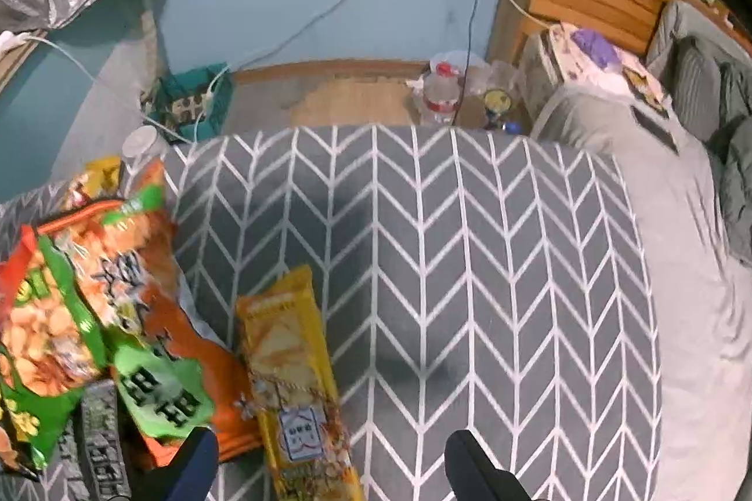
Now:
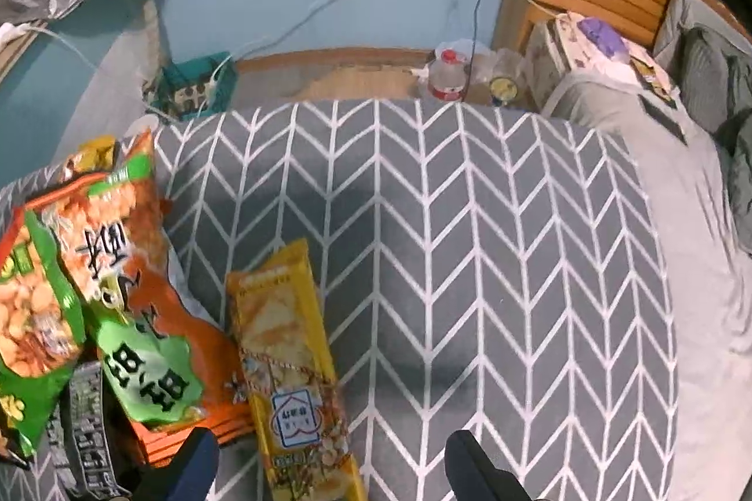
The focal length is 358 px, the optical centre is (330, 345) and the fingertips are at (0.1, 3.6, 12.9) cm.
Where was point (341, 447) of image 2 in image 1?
[343, 460]
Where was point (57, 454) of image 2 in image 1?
[70, 467]
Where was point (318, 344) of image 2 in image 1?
[321, 365]
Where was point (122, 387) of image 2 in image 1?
[138, 406]
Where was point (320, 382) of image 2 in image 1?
[323, 401]
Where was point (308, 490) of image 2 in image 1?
[313, 500]
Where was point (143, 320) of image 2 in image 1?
[157, 344]
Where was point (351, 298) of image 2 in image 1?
[351, 321]
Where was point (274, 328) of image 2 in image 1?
[280, 351]
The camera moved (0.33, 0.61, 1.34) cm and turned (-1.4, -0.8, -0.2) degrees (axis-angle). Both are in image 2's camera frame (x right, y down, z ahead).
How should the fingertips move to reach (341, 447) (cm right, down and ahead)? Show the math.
Same point in image 1: (343, 460)
Lens distortion: small
With the camera's turn undone = (343, 460) rotated by (1.4, 0.8, 0.2) degrees = (348, 451)
Parallax in x = 348 - 341 = 7 px, too small to triangulate
Depth by eye ~ 14.3 cm
Right of the camera = (x - centre x) * depth / focal length = (341 - 330) * 14.3 / 358 = 0.4 cm
Down from the camera = (y - centre y) * depth / focal length = (447 - 345) * 14.3 / 358 = 4.1 cm
From the fingertips = (right, down, depth) - fingertips = (0.4, 4.1, 14.3) - (0.1, 3.6, 12.9) = (0.3, 0.5, 1.4) cm
Would the fingertips close on that exact spot? maybe
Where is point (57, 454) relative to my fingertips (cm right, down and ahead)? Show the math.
Same point in image 1: (70, 467)
Lens distortion: too large to triangulate
Depth by eye ~ 16.4 cm
Right of the camera ~ -16.7 cm
Down from the camera ~ 6.7 cm
From the fingertips = (right, down, depth) - fingertips = (-16.7, 6.7, 16.4) - (0.1, 3.6, 12.9) = (-16.8, 3.1, 3.5) cm
Would the fingertips close on that exact spot? no
